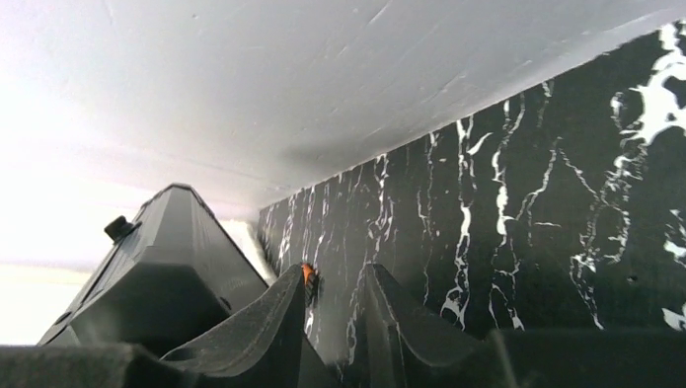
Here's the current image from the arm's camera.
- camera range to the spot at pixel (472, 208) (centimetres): 27.4
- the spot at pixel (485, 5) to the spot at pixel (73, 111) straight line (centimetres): 39.1
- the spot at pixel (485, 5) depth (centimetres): 19.8
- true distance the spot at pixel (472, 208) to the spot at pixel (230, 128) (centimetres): 25.7
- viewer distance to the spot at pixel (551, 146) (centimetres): 22.4
